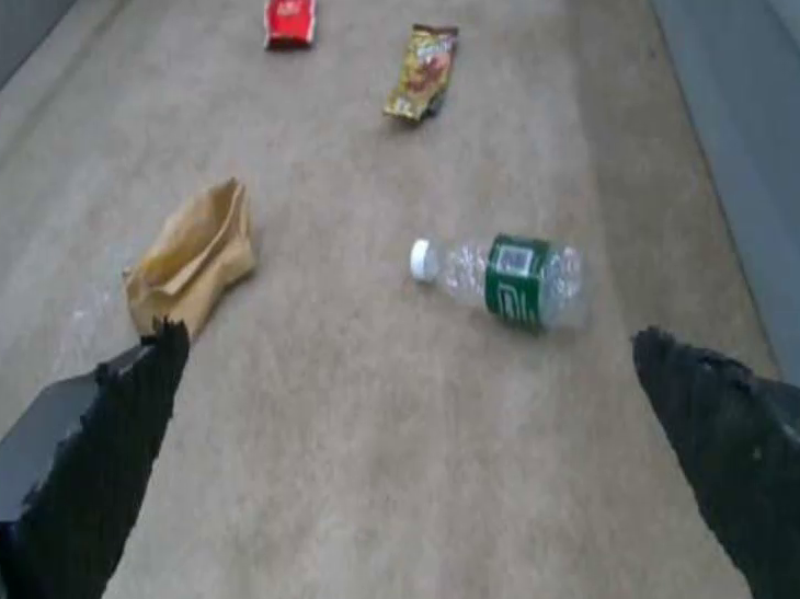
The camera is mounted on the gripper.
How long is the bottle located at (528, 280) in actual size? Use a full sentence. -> The object referred to as the bottle located at (528, 280) is roughly 0.179 metres long.
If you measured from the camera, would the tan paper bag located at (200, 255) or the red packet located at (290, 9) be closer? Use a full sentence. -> Of the tan paper bag located at (200, 255) and the red packet located at (290, 9), the lower depth value goes to the tan paper bag.
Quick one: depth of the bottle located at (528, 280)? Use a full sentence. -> From the viewpoint of this photo, the bottle located at (528, 280) is 0.479 metres away.
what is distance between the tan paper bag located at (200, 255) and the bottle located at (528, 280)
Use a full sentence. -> The real-world distance between the tan paper bag located at (200, 255) and the bottle located at (528, 280) is approximately 0.363 metres.
